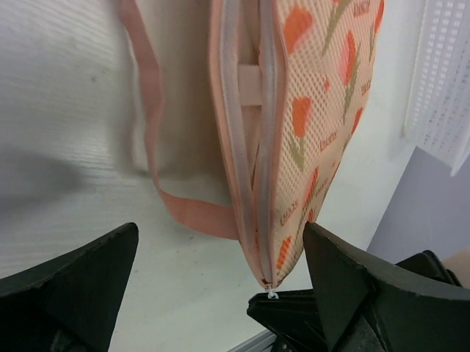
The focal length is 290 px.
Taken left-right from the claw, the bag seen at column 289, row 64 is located 31 mm to the right.
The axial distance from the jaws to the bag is 41 mm.
